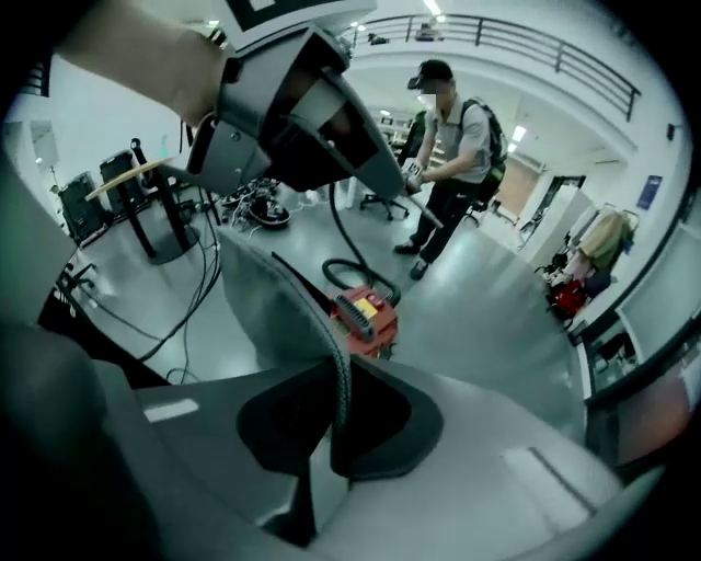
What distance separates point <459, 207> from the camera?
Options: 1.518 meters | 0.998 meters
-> 0.998 meters
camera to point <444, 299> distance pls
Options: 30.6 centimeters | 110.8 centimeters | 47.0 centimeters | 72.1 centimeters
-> 110.8 centimeters
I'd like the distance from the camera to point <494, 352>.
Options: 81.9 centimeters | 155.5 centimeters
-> 81.9 centimeters
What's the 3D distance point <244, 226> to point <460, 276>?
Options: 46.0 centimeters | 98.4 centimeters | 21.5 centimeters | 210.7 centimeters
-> 210.7 centimeters
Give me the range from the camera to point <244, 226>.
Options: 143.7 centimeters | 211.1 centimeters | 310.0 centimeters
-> 143.7 centimeters
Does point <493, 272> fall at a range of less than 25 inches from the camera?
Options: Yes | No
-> No
